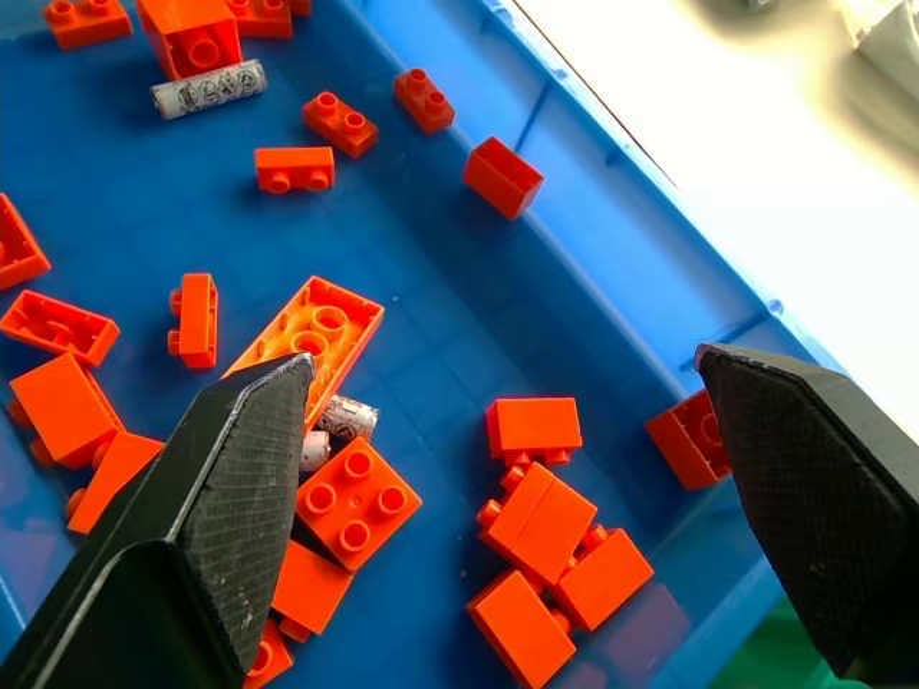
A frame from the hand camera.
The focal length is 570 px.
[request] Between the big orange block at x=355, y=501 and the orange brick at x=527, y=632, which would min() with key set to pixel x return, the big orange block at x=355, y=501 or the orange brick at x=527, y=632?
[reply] the big orange block
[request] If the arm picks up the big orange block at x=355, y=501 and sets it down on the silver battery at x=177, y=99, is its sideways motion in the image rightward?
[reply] no
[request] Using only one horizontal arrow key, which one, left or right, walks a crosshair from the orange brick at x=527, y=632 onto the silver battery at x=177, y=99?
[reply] left
